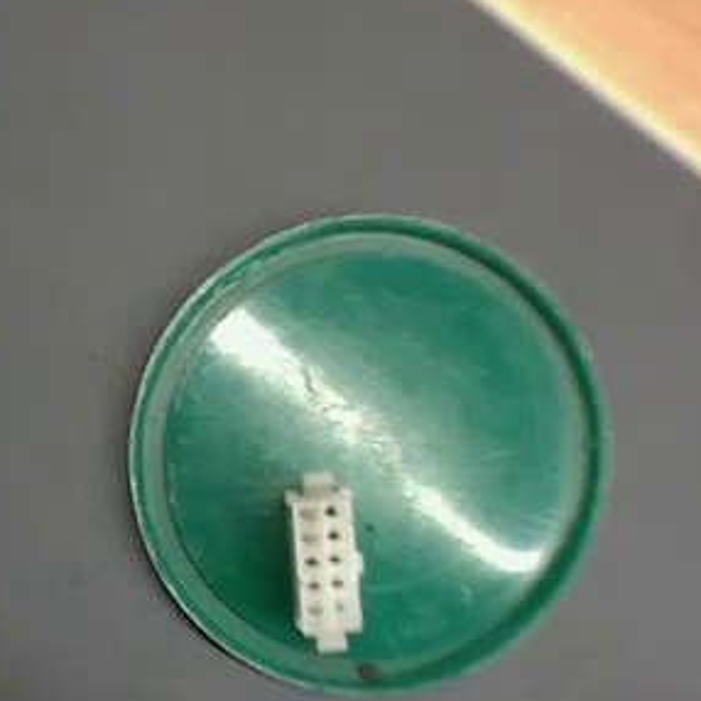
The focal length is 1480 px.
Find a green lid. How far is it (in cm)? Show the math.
Location: (466, 383)
Edges: (128, 454), (606, 454)
Size in the image = 606 − 128 = 478 px
True size ≈ 9.3 cm
Distance from the camera = focal length × true size ÷ size in the image = 1480 × 9.3 ÷ 478 = 28.8 cm
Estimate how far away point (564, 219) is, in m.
0.295
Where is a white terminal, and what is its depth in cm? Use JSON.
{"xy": [322, 560], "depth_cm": 26.8}
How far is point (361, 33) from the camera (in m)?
0.287
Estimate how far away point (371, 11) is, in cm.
28.8
